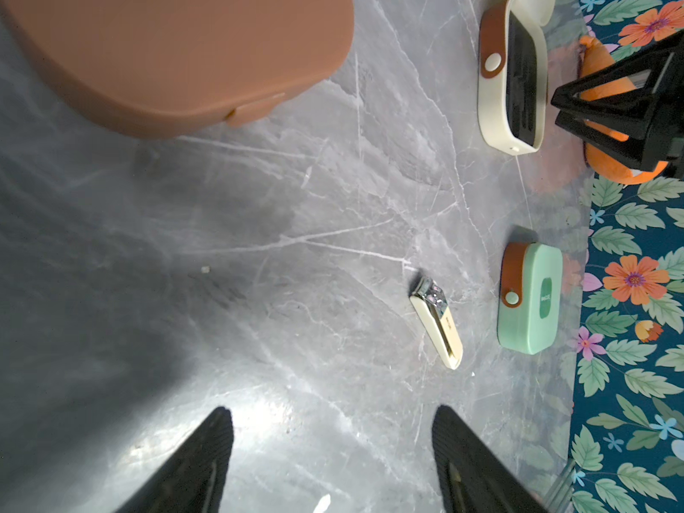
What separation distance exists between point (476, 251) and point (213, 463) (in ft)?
0.803

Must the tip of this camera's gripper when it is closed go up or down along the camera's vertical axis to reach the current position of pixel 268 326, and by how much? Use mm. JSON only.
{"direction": "up", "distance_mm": 22}

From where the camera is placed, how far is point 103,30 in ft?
0.218

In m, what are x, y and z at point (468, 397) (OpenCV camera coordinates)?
(0.117, 0.122, 0.265)

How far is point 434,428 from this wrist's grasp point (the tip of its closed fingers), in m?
0.032

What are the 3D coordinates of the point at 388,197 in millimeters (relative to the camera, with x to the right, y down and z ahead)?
(28, -34, 175)

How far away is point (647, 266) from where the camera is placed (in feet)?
1.810

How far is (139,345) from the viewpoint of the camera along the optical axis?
0.096 metres

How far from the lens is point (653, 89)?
0.702 ft

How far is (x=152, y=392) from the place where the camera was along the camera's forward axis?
0.327ft

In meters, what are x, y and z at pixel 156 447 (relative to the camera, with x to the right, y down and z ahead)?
(-0.066, 0.064, 0.101)

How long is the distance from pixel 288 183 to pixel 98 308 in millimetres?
81

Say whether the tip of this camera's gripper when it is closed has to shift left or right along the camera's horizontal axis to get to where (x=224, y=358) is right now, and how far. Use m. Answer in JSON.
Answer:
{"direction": "left", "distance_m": 0.047}

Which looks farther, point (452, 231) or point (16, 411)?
point (452, 231)

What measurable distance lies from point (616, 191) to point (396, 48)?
675 millimetres

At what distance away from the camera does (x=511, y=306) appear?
0.939ft

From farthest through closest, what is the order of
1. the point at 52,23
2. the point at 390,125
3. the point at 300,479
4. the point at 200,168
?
the point at 390,125
the point at 300,479
the point at 200,168
the point at 52,23

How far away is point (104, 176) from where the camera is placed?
89 millimetres

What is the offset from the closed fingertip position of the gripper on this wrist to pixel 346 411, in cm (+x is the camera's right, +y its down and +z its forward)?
(0.4, 3.2, 6.7)

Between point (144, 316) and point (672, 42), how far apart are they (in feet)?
1.153

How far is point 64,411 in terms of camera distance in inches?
3.34

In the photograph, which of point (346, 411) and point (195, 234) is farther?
point (346, 411)

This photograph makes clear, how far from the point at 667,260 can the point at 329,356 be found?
2.356 feet

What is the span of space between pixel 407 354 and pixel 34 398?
0.590ft

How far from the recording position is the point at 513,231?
314mm

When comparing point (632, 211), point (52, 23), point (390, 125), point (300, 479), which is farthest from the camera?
point (632, 211)

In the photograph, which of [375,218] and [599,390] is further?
[599,390]
